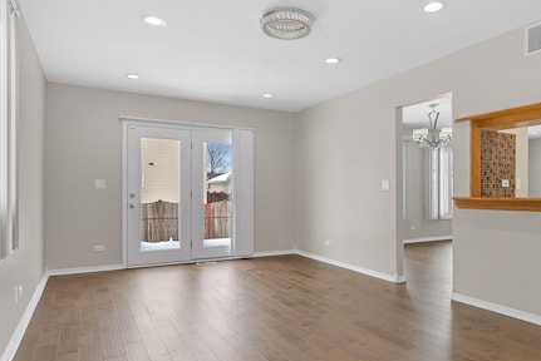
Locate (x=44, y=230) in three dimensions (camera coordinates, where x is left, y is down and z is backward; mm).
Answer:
(2888, 655, -5181)

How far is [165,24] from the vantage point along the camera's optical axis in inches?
137

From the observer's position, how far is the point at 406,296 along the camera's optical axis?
394 centimetres

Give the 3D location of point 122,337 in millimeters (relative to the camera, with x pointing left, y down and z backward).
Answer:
(1133, 1228, -3006)

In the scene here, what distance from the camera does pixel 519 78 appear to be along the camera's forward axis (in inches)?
126

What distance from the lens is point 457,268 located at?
12.1ft

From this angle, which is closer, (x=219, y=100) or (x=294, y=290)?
(x=294, y=290)

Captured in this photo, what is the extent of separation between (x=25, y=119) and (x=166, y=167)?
2.62 meters

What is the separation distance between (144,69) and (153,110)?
130cm

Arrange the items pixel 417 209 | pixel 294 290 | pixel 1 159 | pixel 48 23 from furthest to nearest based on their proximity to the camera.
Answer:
pixel 417 209 → pixel 294 290 → pixel 48 23 → pixel 1 159

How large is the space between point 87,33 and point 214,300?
2.86 m

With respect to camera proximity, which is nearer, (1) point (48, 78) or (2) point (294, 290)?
(2) point (294, 290)

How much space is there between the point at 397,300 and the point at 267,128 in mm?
3945

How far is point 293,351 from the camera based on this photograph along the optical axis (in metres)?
2.62

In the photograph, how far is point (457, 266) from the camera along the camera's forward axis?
12.1 feet

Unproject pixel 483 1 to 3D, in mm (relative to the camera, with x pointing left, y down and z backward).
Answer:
(-1663, -1387, -2825)

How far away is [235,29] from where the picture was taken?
11.6ft

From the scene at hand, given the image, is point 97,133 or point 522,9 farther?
point 97,133

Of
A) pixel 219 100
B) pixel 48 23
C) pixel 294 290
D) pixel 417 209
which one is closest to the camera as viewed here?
pixel 48 23

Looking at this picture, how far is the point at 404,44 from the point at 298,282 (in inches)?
117

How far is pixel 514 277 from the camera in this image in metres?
3.17

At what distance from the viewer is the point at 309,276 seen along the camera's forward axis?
196 inches

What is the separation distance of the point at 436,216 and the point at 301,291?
5390 millimetres
